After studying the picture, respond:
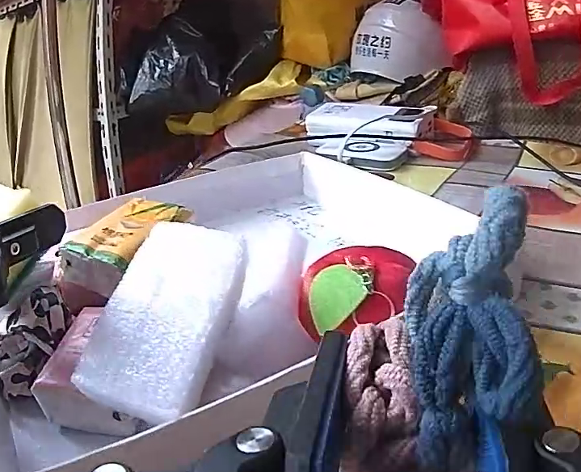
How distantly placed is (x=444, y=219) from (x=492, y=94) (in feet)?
1.507

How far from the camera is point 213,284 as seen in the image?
0.206 m

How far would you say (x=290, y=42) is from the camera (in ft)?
3.101

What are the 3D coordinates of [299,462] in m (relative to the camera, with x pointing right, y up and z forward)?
(0.000, -0.037, 0.077)

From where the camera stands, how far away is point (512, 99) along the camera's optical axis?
2.179 ft

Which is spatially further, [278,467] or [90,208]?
[90,208]

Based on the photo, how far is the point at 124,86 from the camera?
3.425 ft

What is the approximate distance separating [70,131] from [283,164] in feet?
2.811

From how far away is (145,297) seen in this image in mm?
205

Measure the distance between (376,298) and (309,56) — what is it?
0.808 meters

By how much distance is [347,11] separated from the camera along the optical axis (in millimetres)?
881

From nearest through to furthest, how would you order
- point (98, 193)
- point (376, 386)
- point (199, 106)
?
point (376, 386) < point (199, 106) < point (98, 193)

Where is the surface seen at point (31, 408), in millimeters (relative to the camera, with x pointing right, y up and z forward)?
(-143, -90, 230)

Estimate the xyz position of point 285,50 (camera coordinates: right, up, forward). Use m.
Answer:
(-0.021, 0.374, 0.970)

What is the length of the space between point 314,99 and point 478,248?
798mm

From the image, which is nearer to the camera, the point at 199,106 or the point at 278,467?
the point at 278,467

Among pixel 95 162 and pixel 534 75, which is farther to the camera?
pixel 95 162

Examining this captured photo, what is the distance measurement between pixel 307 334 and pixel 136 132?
1013 mm

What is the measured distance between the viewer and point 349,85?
0.878 m

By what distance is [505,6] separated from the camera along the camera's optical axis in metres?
0.601

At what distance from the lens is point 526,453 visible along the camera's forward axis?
0.072 meters

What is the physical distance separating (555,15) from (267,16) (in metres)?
0.807

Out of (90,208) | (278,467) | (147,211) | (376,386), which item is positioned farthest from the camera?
(90,208)
